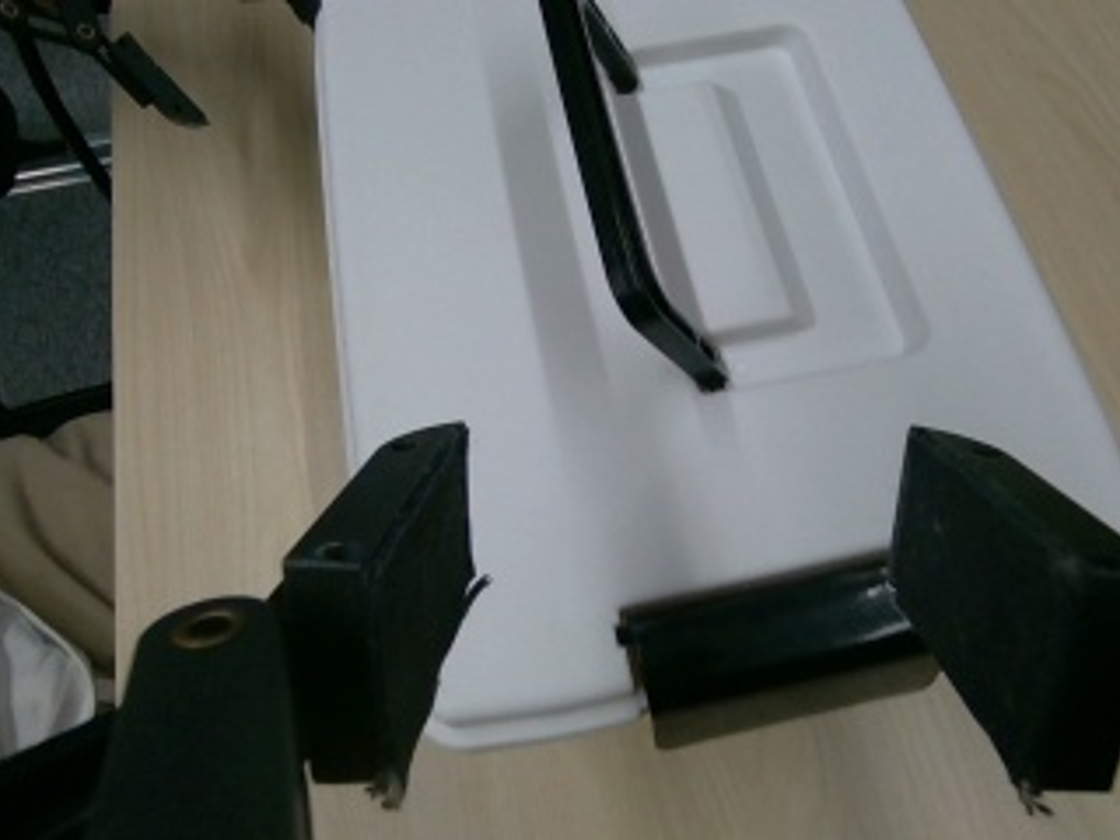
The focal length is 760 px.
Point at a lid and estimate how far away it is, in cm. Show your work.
Pixel: (467, 264)
Edges: (344, 400), (1001, 204)
Apparent size = √((1001 − 344)² + (400 − 204)²) = 686 px
Actual size ≈ 17.7 cm
Depth = focal length × actual size / apparent size = 760 × 17.7 / 686 = 19.6 cm
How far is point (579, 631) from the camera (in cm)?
16.1
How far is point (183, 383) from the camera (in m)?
0.347
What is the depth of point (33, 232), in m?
1.182
